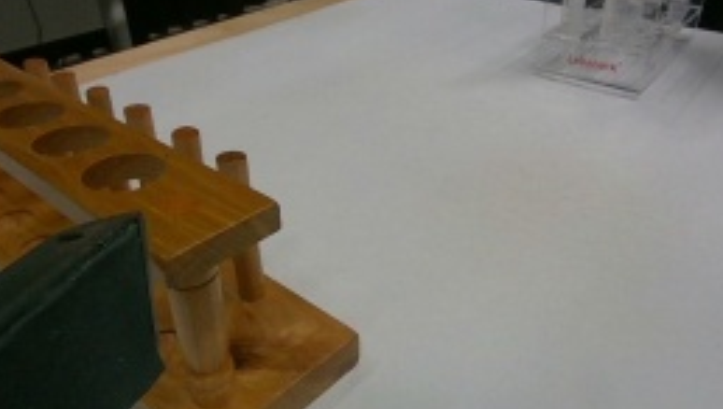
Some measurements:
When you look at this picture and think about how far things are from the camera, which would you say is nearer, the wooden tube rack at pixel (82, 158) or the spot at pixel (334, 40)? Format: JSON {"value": "wooden tube rack at pixel (82, 158)"}
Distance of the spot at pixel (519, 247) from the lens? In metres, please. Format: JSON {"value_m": 0.283}
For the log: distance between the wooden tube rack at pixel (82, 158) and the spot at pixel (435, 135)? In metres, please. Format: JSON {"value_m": 0.239}
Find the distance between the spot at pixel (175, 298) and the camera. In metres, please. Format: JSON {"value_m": 0.163}
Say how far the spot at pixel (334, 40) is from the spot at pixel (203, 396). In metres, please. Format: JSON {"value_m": 0.408}
